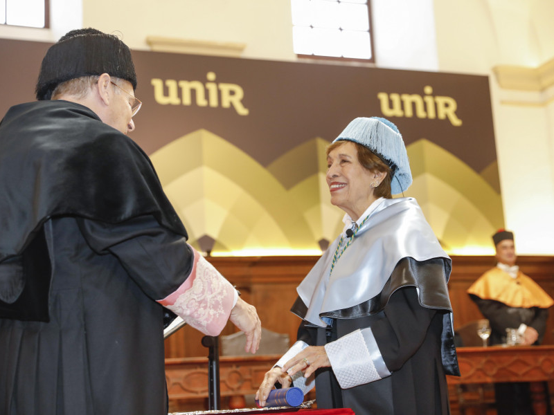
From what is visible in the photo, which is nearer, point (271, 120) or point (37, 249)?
point (37, 249)

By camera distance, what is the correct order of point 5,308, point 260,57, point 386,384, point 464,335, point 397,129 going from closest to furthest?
1. point 5,308
2. point 386,384
3. point 397,129
4. point 464,335
5. point 260,57

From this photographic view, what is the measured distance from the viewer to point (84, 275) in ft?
5.58

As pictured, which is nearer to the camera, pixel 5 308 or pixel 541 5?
pixel 5 308

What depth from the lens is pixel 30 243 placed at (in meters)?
1.62

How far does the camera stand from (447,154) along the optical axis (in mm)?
9018

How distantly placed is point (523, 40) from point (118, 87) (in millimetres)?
8943

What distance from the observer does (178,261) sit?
5.66ft

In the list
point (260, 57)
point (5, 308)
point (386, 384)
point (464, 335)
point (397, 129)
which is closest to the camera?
point (5, 308)

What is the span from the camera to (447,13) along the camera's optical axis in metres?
9.52

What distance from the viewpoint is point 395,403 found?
2.36 m

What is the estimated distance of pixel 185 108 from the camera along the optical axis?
819 cm

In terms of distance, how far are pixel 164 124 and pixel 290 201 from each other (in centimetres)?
175

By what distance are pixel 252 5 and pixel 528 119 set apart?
13.4 feet

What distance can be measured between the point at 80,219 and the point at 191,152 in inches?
253

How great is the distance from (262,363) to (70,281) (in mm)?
3939

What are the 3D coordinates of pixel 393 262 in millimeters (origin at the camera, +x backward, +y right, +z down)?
(-2424, 410, 194)

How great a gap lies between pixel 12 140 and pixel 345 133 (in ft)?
5.03

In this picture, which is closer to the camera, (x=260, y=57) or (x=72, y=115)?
(x=72, y=115)

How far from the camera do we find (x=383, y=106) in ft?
29.1

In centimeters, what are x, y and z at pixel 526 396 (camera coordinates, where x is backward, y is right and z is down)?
(-654, 237, 180)

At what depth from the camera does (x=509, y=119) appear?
948 centimetres

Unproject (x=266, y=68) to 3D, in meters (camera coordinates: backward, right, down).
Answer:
(-8.53, -0.12, -1.72)
